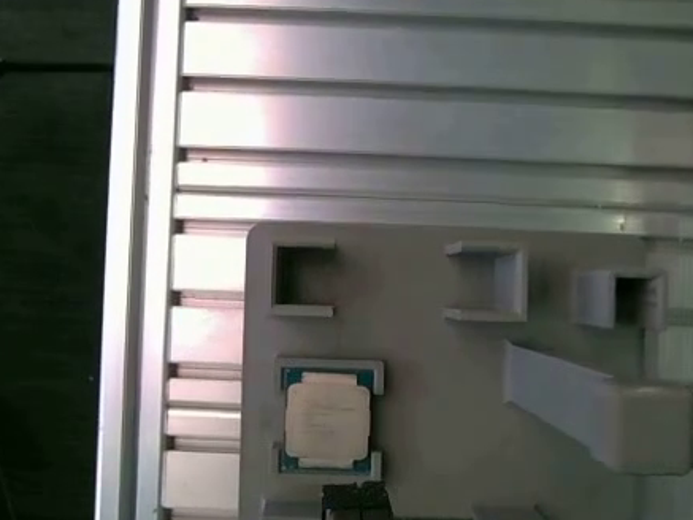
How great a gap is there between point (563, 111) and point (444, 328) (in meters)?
0.14

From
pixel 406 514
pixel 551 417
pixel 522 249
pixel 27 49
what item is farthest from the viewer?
pixel 27 49

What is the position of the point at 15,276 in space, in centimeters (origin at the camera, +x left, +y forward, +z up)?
(63.3, 117.0, -3.2)

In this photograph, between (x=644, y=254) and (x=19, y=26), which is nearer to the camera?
(x=644, y=254)

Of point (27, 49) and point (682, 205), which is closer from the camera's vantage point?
point (682, 205)

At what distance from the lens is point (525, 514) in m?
0.33

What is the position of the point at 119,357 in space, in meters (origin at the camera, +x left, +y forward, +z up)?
(0.125, 0.342, -0.054)

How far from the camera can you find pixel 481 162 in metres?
0.35

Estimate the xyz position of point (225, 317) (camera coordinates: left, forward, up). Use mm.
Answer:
(67, 346, -32)

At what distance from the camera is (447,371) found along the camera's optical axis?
1.124 feet

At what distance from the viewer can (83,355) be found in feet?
3.82

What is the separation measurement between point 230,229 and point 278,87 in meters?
0.08

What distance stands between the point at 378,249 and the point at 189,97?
0.444 ft

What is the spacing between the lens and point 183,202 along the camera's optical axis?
348 mm

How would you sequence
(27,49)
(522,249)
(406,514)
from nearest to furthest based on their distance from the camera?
(522,249) → (406,514) → (27,49)

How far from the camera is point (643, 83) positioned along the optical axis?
0.36 m

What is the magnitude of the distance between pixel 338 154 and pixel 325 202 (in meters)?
0.03

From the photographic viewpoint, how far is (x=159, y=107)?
1.140 feet

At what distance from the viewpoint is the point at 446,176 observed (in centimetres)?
35.4

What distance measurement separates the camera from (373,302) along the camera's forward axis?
0.34m

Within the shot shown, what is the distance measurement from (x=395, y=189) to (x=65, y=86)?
105.6 centimetres

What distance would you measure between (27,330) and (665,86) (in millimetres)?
1147
